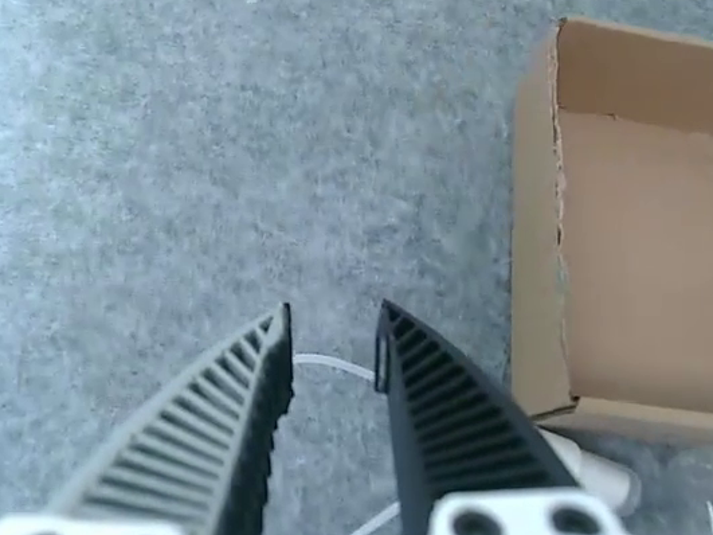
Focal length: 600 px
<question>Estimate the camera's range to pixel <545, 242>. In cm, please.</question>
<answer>approximately 23.0 centimetres</answer>
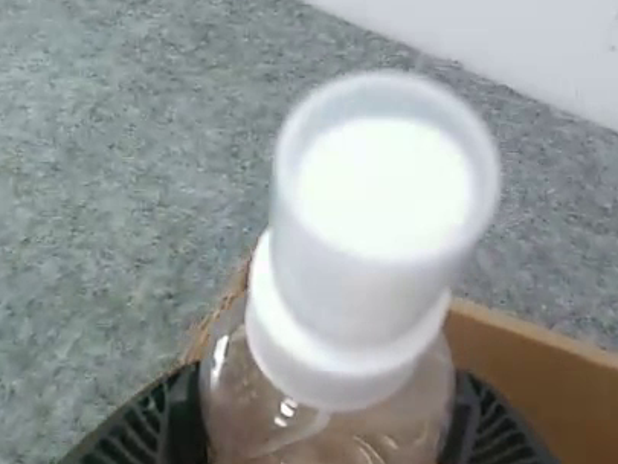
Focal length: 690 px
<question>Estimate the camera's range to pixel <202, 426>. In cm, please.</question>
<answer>approximately 11.9 centimetres</answer>
